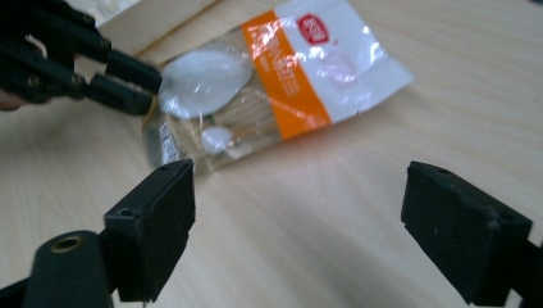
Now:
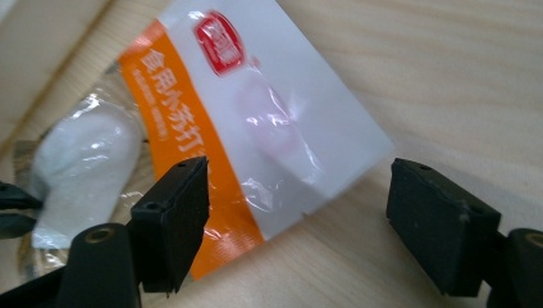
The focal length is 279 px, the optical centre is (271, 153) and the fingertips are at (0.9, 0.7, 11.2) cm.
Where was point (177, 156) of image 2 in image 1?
[275, 82]
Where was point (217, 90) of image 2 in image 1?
[307, 52]
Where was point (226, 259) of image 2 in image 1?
[307, 128]
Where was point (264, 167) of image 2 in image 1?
[335, 92]
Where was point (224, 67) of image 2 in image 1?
[314, 42]
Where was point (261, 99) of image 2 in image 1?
[337, 60]
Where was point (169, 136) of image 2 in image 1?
[271, 71]
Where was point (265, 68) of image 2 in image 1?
[341, 46]
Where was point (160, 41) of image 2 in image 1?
[272, 22]
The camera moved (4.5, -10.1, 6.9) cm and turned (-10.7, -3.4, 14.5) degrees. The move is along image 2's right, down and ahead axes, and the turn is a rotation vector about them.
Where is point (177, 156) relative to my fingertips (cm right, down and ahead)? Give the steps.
In image 1: (275, 82)
Lens distortion: small
Corrected for the turn = (275, 82) rotated by (10.7, 3.4, -14.5) degrees = (266, 23)
Parallax in y = 23 − 156 = -133 px
Pixels from centre = 23 − 153 = -130 px
Depth = (focal length × move down − pixels from centre × move ahead) / parallax = (279 × (-10.1) − (-130) × 6.9) / (-133) = (-2817.9 − (-897)) / (-133) = -1920.9 / (-133) = 14.4 cm
Right of the camera = (x − centre x) × depth / focal length = (177 − 271) × 14.4 / 279 = -4.9 cm
Down from the camera = (y − centre y) × depth / focal length = (156 − 153) × 14.4 / 279 = 0.2 cm
From the fingertips = (right, down, depth) − fingertips = (-4.9, 0.2, 14.4) − (0.9, 0.7, 11.2) = (-5.8, -0.5, 3.2) cm
Between the fingers? no
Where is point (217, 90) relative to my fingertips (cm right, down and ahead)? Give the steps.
In image 1: (307, 52)
Lens distortion: small
Corrected for the turn = (307, 52) rotated by (10.7, 3.4, -14.5) degrees = (292, -21)
Parallax in y = -21 − 90 = -111 px
Pixels from centre = -21 − 153 = -174 px
Depth = (focal length × move down − pixels from centre × move ahead) / parallax = (279 × (-10.1) − (-174) × 6.9) / (-111) = (-2817.9 − (-1200.6)) / (-111) = -1617.3 / (-111) = 14.6 cm
Right of the camera = (x − centre x) × depth / focal length = (217 − 271) × 14.6 / 279 = -2.8 cm
Down from the camera = (y − centre y) × depth / focal length = (90 − 153) × 14.6 / 279 = -3.3 cm
From the fingertips = (right, down, depth) − fingertips = (-2.8, -3.3, 14.6) − (0.9, 0.7, 11.2) = (-3.7, -4.0, 3.4) cm
Between the fingers? no
